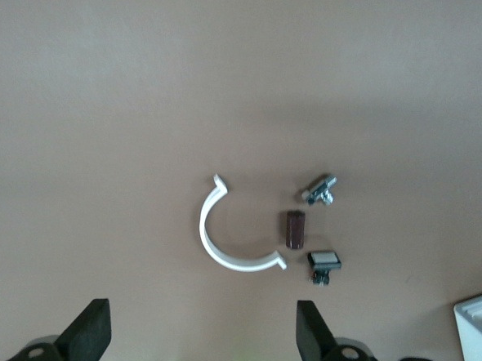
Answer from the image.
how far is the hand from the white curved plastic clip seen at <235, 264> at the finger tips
Around 0.386 m

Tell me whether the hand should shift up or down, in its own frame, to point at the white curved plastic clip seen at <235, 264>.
Down

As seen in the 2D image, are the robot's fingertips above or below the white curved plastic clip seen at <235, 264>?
Below

